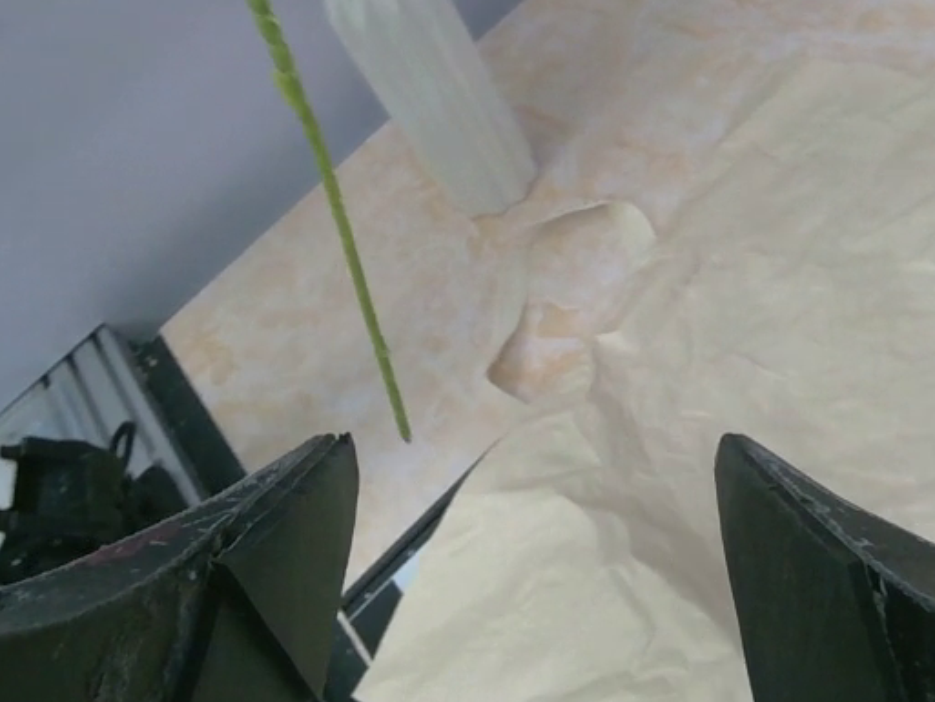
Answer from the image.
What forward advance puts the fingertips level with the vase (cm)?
around 39.5 cm
